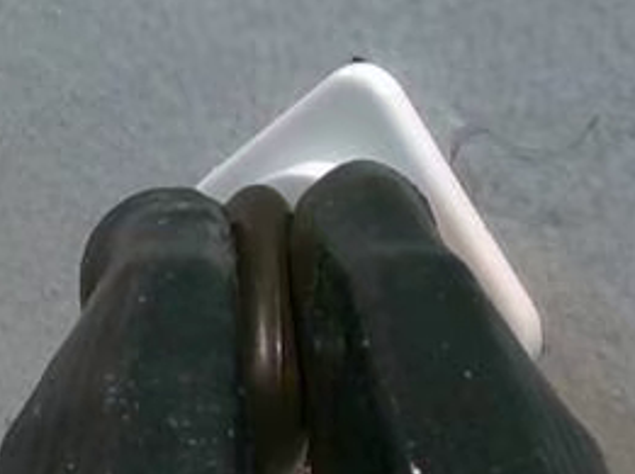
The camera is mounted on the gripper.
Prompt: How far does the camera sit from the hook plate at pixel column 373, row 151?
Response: Roughly 117 millimeters.

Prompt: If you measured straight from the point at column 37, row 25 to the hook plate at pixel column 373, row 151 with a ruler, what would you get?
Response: Roughly 67 millimeters.

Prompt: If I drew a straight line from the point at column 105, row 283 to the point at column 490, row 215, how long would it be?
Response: Roughly 52 millimeters.

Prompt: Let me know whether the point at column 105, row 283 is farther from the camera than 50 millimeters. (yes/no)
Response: Yes.

